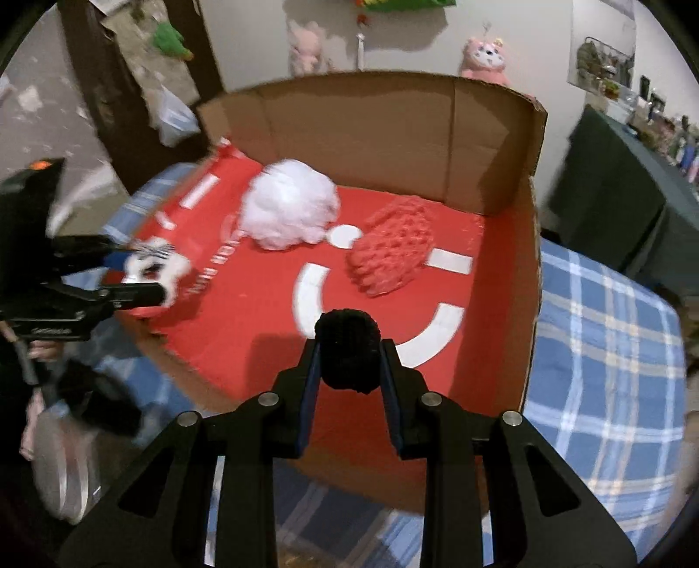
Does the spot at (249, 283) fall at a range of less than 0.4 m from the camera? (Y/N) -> Y
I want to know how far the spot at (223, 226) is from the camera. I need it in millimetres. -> About 294 mm
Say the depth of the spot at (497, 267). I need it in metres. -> About 0.195 m
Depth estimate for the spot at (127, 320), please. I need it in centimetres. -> About 19.6 cm
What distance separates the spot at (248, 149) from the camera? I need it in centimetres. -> About 31.9 cm
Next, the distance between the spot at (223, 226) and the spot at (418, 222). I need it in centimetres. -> About 22.5 cm
